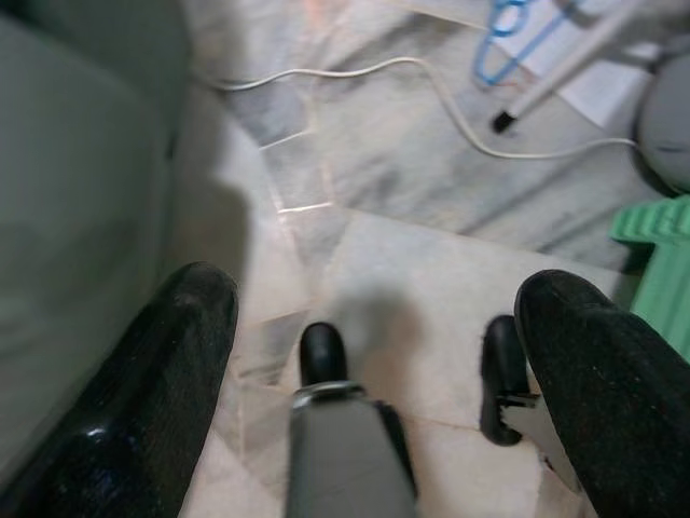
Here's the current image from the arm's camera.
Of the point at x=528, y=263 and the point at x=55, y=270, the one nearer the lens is the point at x=55, y=270.
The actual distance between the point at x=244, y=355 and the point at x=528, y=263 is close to 46.4 cm.
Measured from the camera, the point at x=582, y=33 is 68.3 cm away.
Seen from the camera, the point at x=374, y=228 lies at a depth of 67.7 cm.
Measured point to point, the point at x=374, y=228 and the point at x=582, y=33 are 44.9 cm apart.
